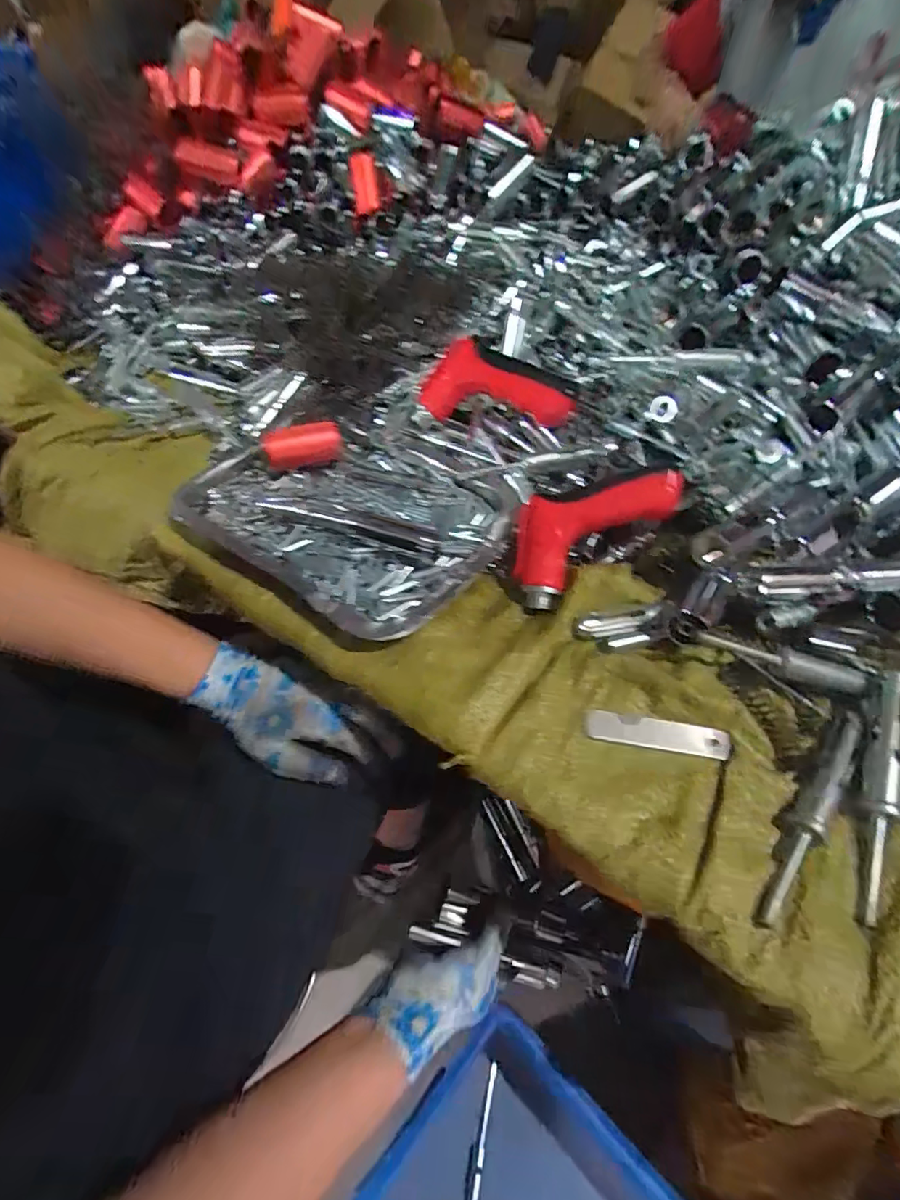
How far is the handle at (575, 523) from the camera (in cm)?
36.6
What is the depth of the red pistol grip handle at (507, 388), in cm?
43.0
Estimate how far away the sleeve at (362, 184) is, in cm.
58.0
